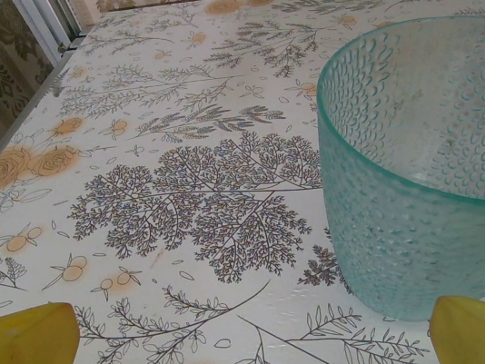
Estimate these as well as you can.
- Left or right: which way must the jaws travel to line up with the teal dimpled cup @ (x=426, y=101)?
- right
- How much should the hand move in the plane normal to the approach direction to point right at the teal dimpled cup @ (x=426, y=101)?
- right 65 millimeters / up 44 millimeters
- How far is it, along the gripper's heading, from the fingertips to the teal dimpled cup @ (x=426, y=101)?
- 62 millimeters
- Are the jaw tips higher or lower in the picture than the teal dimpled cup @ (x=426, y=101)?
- lower
